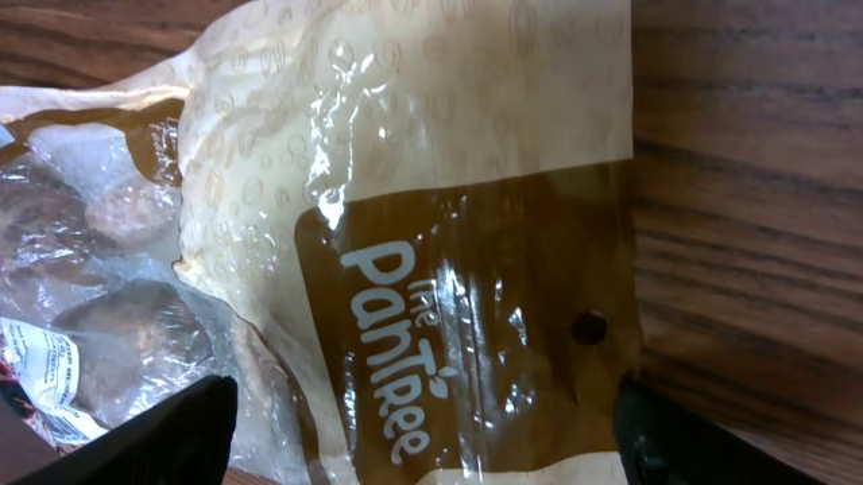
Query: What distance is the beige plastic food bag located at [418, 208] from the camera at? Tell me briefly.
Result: Roughly 7.6 centimetres.
